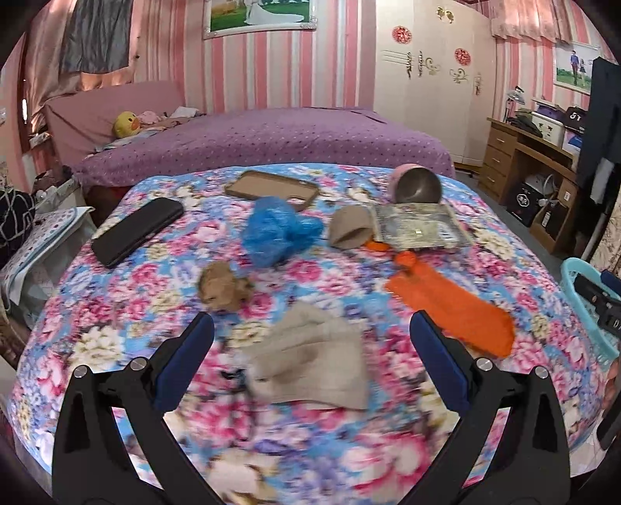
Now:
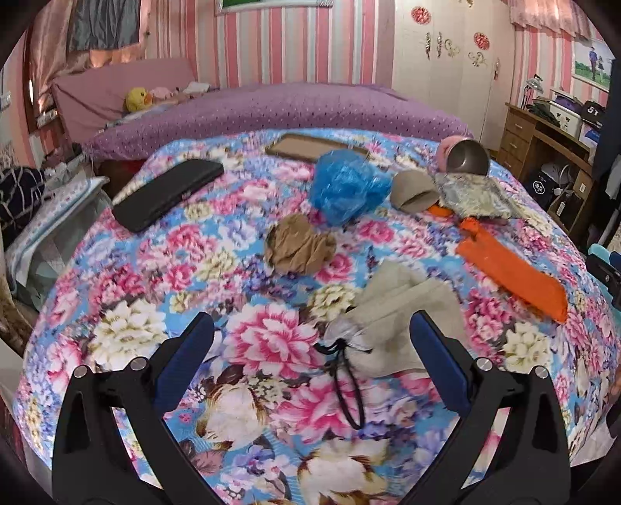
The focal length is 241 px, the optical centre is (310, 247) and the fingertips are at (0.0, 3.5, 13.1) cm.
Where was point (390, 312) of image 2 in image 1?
[282, 349]
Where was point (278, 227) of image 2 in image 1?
[207, 272]
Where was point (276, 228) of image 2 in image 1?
[205, 272]
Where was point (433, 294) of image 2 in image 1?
[333, 334]
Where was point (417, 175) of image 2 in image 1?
[355, 211]
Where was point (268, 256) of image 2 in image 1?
[200, 296]
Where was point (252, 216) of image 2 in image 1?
[200, 257]
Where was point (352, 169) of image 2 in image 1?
[272, 217]
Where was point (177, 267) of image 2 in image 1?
[136, 300]
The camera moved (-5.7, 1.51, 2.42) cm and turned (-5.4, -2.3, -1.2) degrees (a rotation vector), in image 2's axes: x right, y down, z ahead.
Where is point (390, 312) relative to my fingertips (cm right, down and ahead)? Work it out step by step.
Same point in image 1: (282, 349)
Lens distortion: small
Without the rotation = (282, 349) rotated by (5.4, 2.3, 1.2) degrees = (291, 322)
Shift in x = 291 - 390 = -99 px
Pixels from centre = 291 - 310 = -19 px
Depth = (focal length * move right - pixels from centre * move ahead) / shift = (241 * (-5.7) - (-19) * 2.42) / (-99) = (-1373.7 - (-45.98)) / (-99) = -1327.72 / (-99) = 13.4 cm
Right of the camera ~ 4.7 cm
Down from the camera ~ 3.8 cm
From the fingertips = (right, down, depth) - fingertips = (4.7, 3.8, 13.4) - (0.0, 3.5, 13.1) = (4.7, 0.3, 0.3) cm
Between the fingers? maybe
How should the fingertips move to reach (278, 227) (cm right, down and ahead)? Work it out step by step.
Same point in image 1: (207, 272)
Lens distortion: too large to triangulate
Depth ~ 16.4 cm
Right of the camera = (x - centre x) * depth / focal length = (278 - 310) * 16.4 / 241 = -2.2 cm
Down from the camera = (y - centre y) * depth / focal length = (227 - 247) * 16.4 / 241 = -1.4 cm
From the fingertips = (right, down, depth) - fingertips = (-2.2, -1.4, 16.4) - (0.0, 3.5, 13.1) = (-2.2, -4.9, 3.3) cm
Between the fingers? no
